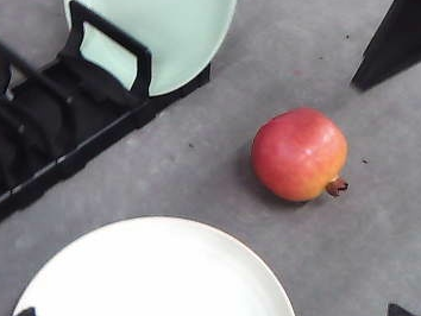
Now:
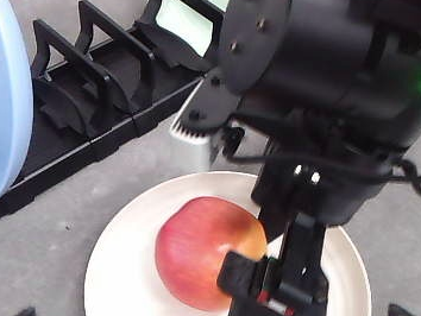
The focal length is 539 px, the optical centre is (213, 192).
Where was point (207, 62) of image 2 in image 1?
[134, 97]
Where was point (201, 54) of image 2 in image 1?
[128, 88]
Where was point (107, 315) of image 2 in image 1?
out of view
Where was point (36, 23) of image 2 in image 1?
out of view
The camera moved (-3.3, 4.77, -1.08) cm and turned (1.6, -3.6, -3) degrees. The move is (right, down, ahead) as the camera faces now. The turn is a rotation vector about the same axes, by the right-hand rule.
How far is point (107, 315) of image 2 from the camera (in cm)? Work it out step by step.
In image 1: out of view, so can't triangulate
Estimated depth ≈ 38.6 cm
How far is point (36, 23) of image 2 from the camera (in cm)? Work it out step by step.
In image 1: out of view, so can't triangulate
Estimated depth ≈ 48.1 cm
